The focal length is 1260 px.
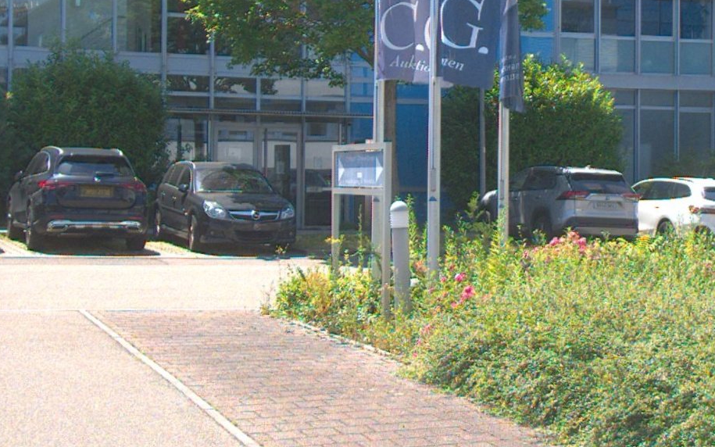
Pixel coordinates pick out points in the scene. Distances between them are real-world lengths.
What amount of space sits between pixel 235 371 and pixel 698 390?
4.36 meters

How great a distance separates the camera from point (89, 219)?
2051 cm

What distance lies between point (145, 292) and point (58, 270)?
293 centimetres

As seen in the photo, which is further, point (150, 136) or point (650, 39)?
point (650, 39)

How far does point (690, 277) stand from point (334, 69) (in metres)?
19.6

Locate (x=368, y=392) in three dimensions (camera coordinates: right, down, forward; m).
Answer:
(0.08, 1.08, 8.53)

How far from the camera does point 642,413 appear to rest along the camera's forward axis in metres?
6.71

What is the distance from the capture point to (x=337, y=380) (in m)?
8.97

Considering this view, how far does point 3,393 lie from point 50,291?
23.5ft

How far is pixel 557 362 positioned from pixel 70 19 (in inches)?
1056

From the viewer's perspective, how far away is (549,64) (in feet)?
114

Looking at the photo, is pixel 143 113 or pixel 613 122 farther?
pixel 613 122

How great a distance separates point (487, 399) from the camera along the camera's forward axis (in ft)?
26.7

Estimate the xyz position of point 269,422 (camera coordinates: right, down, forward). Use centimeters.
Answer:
(-51, 111, 749)

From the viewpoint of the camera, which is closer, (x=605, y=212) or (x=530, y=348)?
(x=530, y=348)

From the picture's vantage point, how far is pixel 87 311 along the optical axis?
1323 centimetres

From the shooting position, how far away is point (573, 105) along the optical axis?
30096 mm

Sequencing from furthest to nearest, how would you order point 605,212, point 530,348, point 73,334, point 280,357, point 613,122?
point 613,122 > point 605,212 > point 73,334 > point 280,357 > point 530,348

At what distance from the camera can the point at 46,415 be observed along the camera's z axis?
7772 mm

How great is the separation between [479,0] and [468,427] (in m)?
4.98

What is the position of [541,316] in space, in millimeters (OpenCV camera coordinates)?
(1189, 574, 8091)

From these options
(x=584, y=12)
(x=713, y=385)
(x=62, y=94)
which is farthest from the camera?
(x=584, y=12)

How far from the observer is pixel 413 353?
1008 centimetres
